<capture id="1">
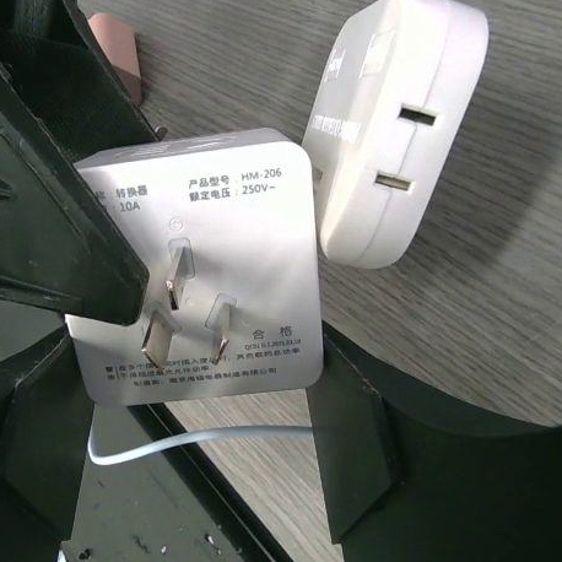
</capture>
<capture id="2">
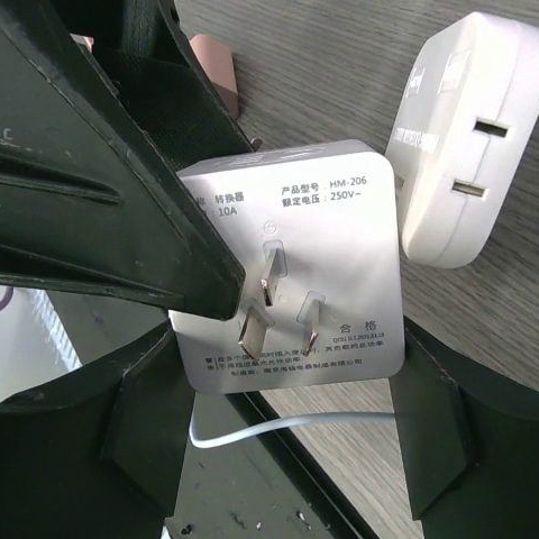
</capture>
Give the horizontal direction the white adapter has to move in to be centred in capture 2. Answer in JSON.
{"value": "left"}

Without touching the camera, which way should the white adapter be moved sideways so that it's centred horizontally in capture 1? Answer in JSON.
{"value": "left"}

